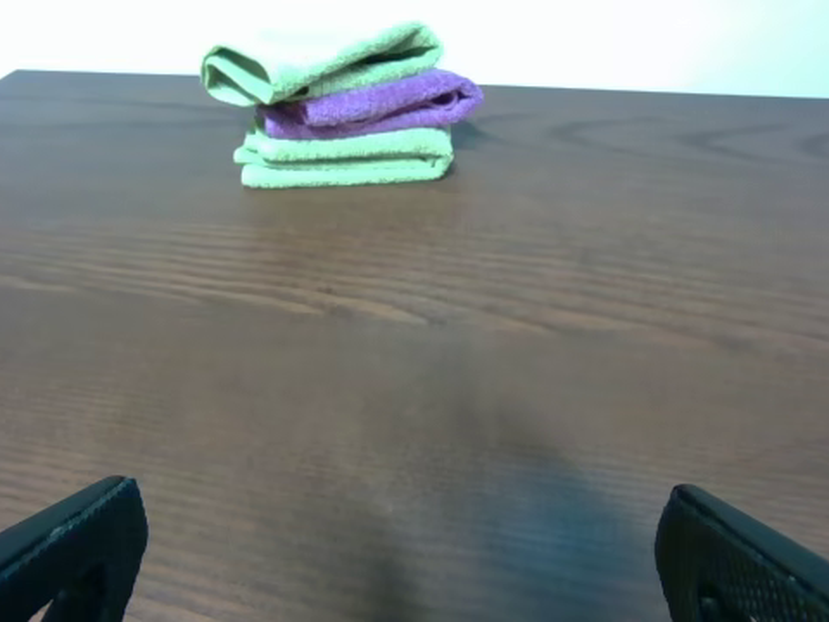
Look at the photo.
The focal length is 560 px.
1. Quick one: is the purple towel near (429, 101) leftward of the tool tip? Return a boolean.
False
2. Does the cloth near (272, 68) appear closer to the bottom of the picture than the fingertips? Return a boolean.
False
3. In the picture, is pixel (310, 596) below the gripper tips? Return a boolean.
True
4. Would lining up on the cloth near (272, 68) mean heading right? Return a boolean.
False
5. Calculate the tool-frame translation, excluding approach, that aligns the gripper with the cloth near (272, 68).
Left by 3.1 in, up by 2.2 in
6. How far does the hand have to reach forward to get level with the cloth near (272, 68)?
~12.2 in
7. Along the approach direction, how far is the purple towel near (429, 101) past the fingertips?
~15.0 in
